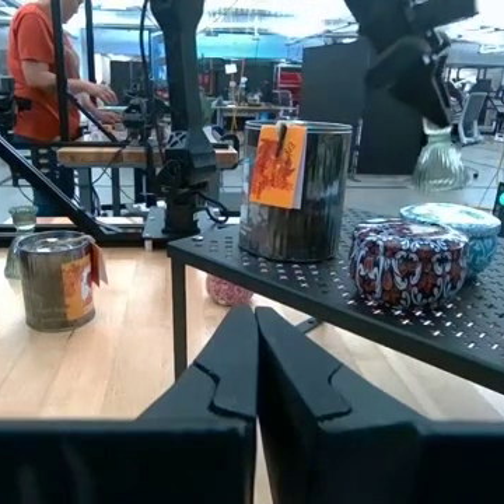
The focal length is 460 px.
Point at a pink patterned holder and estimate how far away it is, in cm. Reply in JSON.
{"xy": [406, 254], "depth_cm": 23.8}
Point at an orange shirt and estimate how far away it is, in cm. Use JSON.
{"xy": [42, 125], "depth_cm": 196.0}
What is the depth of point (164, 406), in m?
0.06
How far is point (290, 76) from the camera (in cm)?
421.9
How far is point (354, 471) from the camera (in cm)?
4.9
